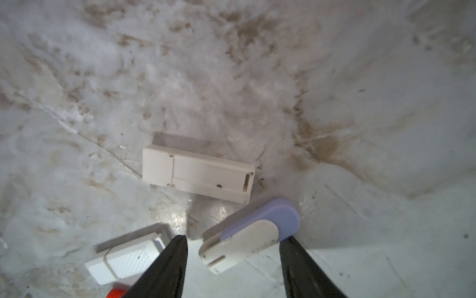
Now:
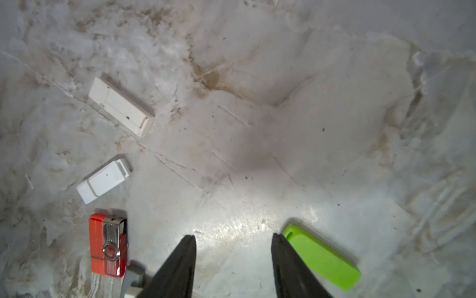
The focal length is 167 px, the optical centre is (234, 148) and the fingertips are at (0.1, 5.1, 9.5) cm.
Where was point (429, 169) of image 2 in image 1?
out of view
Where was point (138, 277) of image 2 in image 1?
out of view
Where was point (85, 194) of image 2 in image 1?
[98, 274]
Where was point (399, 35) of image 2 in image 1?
out of view
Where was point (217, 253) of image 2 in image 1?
out of view
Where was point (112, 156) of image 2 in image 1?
[143, 225]
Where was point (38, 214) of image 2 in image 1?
[17, 279]
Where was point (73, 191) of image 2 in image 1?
[77, 260]
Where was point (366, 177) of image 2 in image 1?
out of view
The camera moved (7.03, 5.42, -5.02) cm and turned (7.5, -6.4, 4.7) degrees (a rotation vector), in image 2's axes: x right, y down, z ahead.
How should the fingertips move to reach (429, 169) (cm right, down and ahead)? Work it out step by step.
Same point in image 1: out of view, so can't triangulate
Depth ≈ 10.9 cm
Right of the camera = (x - centre x) * depth / focal length = (429 - 234) * 10.9 / 167 = 12.7 cm
Down from the camera = (y - centre y) * depth / focal length = (169 - 148) * 10.9 / 167 = 1.4 cm
Offset = (right, down, depth) - fingertips = (12.7, 1.4, 10.9) - (0.1, 5.1, 9.5) = (12.6, -3.7, 1.4) cm
Would the fingertips close on that exact spot? no
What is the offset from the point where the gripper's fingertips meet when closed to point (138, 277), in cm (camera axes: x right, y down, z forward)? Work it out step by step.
Same point in image 1: out of view, so can't triangulate
Depth ≈ 15.7 cm
Right of the camera ≈ -9.0 cm
Down from the camera ≈ 11.4 cm
Offset = (right, down, depth) - fingertips = (-9.0, 11.4, 15.7) - (0.1, 5.1, 9.5) = (-9.1, 6.3, 6.2) cm
Would the fingertips close on that exact spot? no
